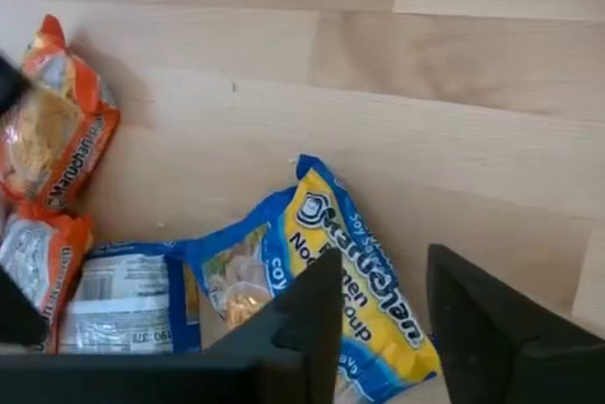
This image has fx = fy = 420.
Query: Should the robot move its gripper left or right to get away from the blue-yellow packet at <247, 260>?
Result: right
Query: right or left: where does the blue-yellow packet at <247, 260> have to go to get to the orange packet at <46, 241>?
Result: left
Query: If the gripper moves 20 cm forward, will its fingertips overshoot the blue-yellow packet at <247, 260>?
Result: yep
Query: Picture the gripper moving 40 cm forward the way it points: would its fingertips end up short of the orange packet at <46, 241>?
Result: nope
